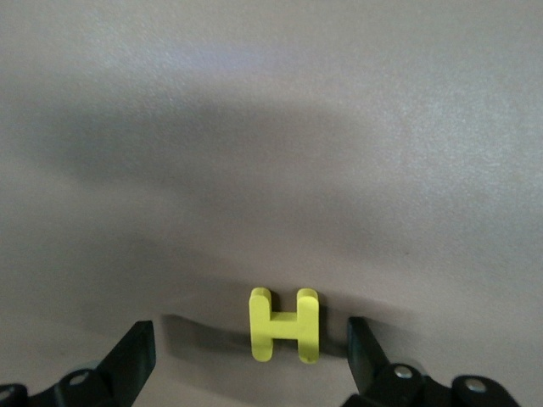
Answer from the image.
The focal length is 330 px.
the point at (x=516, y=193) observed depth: 12.6cm
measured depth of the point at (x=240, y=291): 14.7cm
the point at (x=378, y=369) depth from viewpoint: 11.2cm
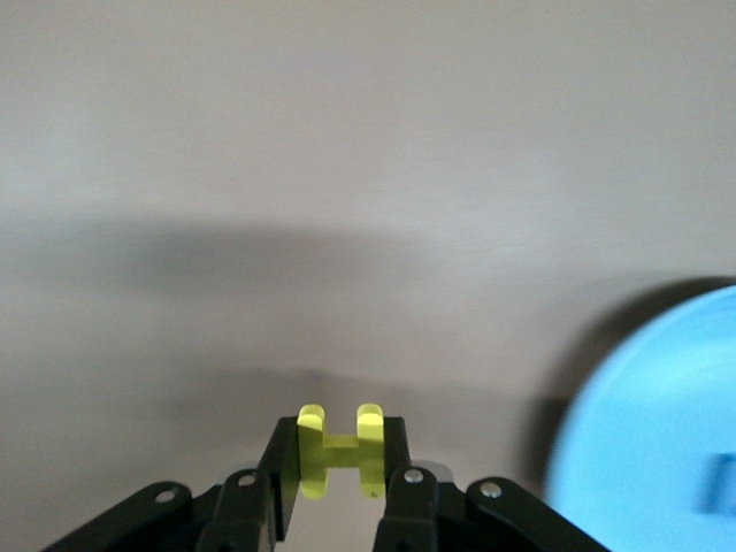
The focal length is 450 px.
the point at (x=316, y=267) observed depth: 20.9cm
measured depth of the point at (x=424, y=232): 20.9cm
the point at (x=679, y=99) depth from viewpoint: 20.7cm
